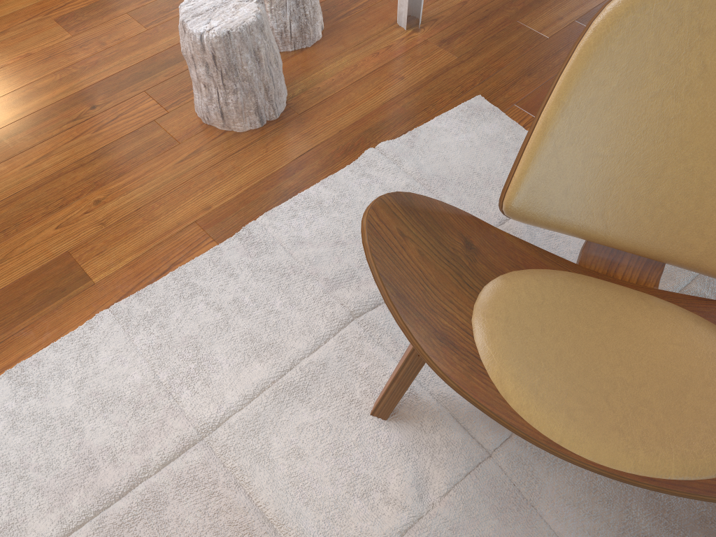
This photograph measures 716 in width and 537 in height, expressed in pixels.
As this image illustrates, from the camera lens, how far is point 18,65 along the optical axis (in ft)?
6.86

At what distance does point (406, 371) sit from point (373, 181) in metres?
0.73

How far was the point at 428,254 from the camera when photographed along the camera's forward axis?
108 centimetres

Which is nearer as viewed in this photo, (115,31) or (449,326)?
(449,326)

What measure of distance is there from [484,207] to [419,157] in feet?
0.85

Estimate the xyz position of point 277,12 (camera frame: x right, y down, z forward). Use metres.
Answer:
(-0.26, -0.84, 2.03)

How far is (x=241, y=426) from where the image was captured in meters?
1.34

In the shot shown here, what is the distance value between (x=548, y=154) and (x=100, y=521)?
1.13 m

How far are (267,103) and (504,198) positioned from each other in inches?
36.9

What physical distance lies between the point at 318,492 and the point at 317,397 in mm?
209

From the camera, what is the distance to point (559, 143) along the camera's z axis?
119 centimetres

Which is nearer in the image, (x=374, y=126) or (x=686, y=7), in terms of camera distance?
(x=686, y=7)

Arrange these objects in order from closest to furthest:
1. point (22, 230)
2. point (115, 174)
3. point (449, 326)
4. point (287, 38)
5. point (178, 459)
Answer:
point (449, 326) < point (178, 459) < point (22, 230) < point (115, 174) < point (287, 38)

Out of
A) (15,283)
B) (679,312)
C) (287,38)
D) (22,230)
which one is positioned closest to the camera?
(679,312)

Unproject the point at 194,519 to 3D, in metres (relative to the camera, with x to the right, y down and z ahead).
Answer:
(-0.33, 0.50, 1.24)

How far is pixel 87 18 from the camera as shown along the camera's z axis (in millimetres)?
2257

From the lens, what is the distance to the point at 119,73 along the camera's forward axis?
2072mm

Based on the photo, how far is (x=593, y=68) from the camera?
1138 millimetres

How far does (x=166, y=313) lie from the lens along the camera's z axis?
1.52 metres

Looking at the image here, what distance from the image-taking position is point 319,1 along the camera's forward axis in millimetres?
2159

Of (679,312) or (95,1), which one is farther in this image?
(95,1)

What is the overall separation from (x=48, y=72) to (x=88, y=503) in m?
1.49

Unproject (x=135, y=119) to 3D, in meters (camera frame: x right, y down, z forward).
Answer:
(-0.70, -0.46, 1.94)
